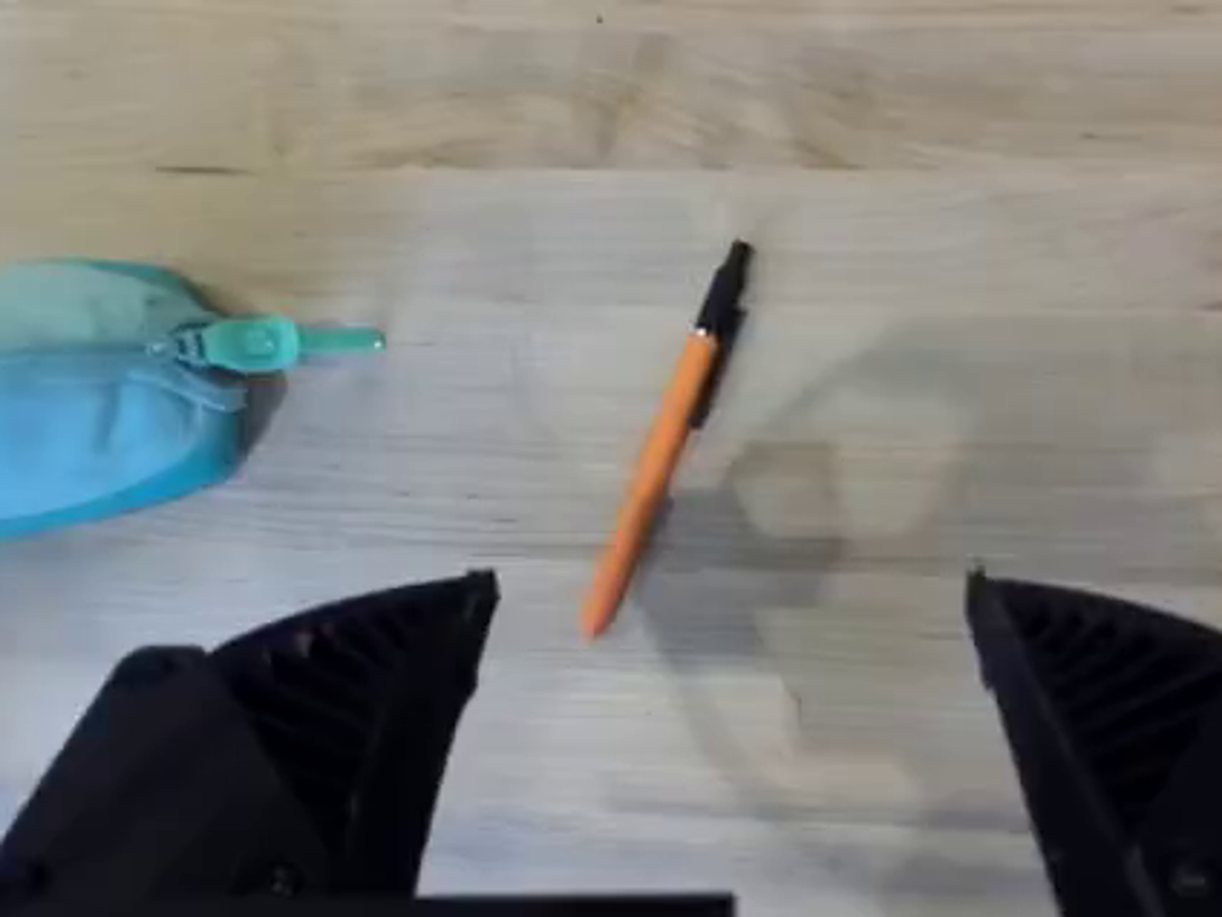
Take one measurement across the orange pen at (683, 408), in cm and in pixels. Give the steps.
Physical size: about 14.6 cm
Endpoints: (588, 638), (751, 247)
Size in pixels = sqrt((751 - 588)^2 + (638 - 247)^2) = 424 px
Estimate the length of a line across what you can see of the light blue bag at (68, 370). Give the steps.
Physical size: about 8.9 cm
Endpoints: (47, 263), (98, 517)
Size in pixels = sqrt((98 - 47)^2 + (517 - 263)^2) = 259 px
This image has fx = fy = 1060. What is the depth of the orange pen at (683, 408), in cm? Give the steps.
Distance from the camera = focal length * physical size / size in pixels = 1060 * 14.6 / 424 = 36.5 cm
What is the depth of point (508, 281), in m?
0.371
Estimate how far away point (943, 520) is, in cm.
36.0
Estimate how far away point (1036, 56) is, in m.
0.347
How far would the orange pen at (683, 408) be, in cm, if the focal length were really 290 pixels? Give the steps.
Distance from the camera = focal length * physical size / size in pixels = 290 * 14.6 / 424 = 10.0 cm
